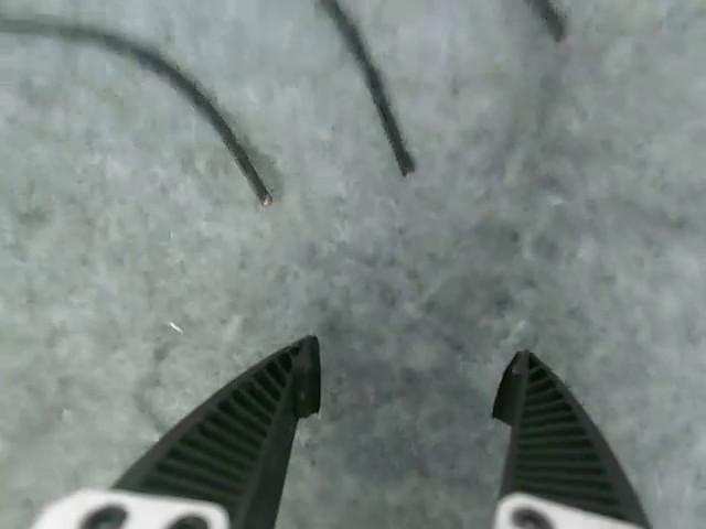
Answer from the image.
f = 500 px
| camera range to the spot at pixel (250, 160) | 14.4 centimetres |
| straight-line distance the spot at pixel (39, 179) to the spot at pixel (678, 223) | 18.4 centimetres |
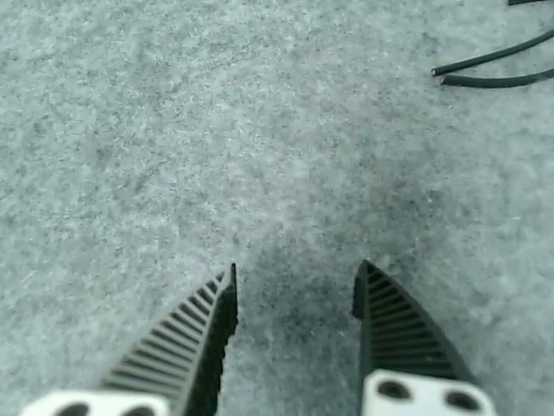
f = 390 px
| camera range to the spot at pixel (237, 65) | 18.5 centimetres |
| straight-line distance the spot at pixel (109, 179) to the spot at pixel (512, 282) | 17.1 centimetres |
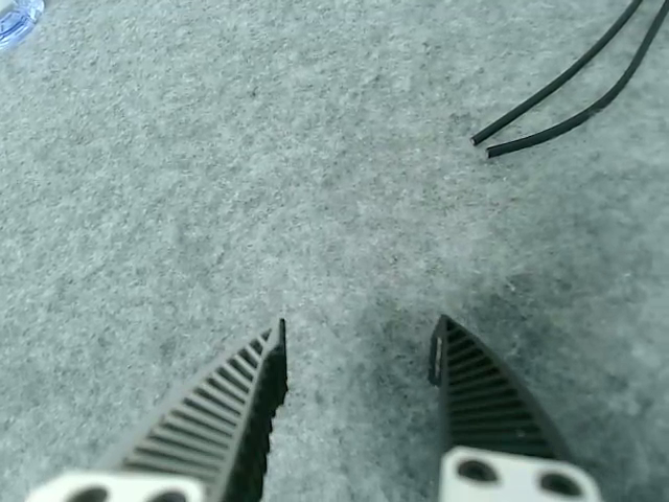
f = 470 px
| camera range to the spot at pixel (118, 315) | 21.4 centimetres |
| straight-line distance the spot at pixel (469, 326) to the spot at pixel (118, 315) | 15.3 centimetres |
